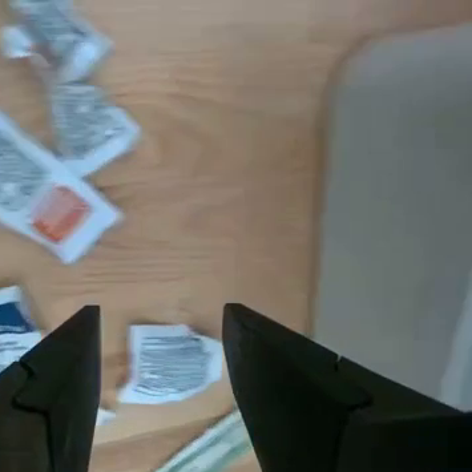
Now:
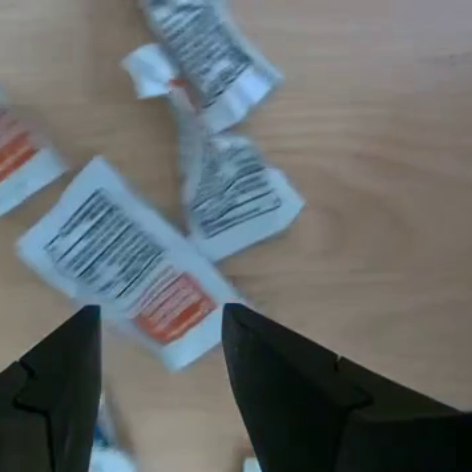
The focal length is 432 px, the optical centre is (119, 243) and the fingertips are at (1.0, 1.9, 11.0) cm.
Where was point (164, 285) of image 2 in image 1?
[51, 197]
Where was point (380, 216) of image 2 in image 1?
[193, 136]
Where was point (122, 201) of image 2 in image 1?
[13, 137]
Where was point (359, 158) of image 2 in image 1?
[172, 97]
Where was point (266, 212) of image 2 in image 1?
[115, 138]
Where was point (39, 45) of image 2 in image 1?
out of view
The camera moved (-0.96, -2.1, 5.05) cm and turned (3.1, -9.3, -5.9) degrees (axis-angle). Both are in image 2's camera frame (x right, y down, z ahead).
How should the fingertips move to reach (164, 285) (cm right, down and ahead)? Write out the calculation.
Same point in image 1: (51, 197)
Lens distortion: small
Corrected for the turn = (51, 197) rotated by (-3.1, 9.3, 5.9) degrees = (126, 218)
Parallax in y = 218 - 285 = -67 px
Pixels from centre = 218 - 243 = -25 px
Depth = (focal length · move down - pixels from centre · move ahead) / parallax = (432 · (-2.1) - (-25) · 5.05) / (-67) = (-907.2 - (-126.25)) / (-67) = -780.95 / (-67) = 11.7 cm
Right of the camera = (x - centre x) · depth / focal length = (164 - 119) · 11.7 / 432 = 1.2 cm
Down from the camera = (y - centre y) · depth / focal length = (285 - 243) · 11.7 / 432 = 1.1 cm
Offset = (right, down, depth) - fingertips = (1.2, 1.1, 11.7) - (1.0, 1.9, 11.0) = (0.2, -0.8, 0.7) cm
If I closed now, would that point be between the fingertips? maybe
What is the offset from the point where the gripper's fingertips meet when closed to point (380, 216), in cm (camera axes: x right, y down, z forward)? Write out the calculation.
Same point in image 1: (193, 136)
Lens distortion: small
Corrected for the turn = (193, 136) rotated by (-3.1, 9.3, 5.9) degrees = (276, 168)
Parallax in x = 276 - 380 = -104 px
Pixels from centre = 276 - 119 = 157 px
Depth = (focal length · move right - pixels from centre · move ahead) / parallax = (432 · (-0.96) - 157 · 5.05) / (-104) = (-414.72 - 792.85) / (-104) = -1207.57 / (-104) = 11.6 cm
Right of the camera = (x - centre x) · depth / focal length = (380 - 119) · 11.6 / 432 = 7.0 cm
Down from the camera = (y - centre y) · depth / focal length = (216 - 243) · 11.6 / 432 = -0.7 cm
Offset = (right, down, depth) - fingertips = (7.0, -0.7, 11.6) - (1.0, 1.9, 11.0) = (6.0, -2.6, 0.6) cm
If I closed now, would that point be between the fingertips? no
